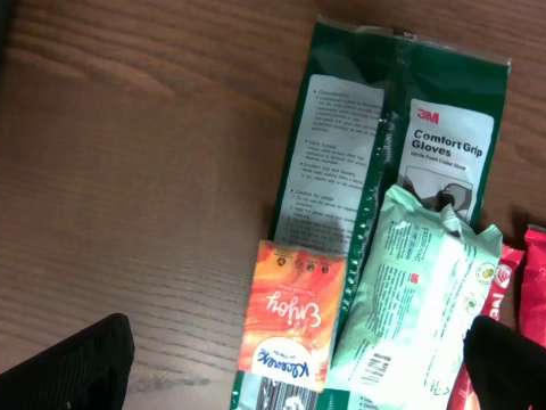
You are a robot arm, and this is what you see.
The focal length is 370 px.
If the next step is backing off from the pale green wipes packet at (433,261), which way, right or left in the camera image, should the gripper head?
left
If an object at the centre and the pale green wipes packet at (433,261) were listed from right to left, would the pale green wipes packet at (433,261) be listed after or before the centre object?
before
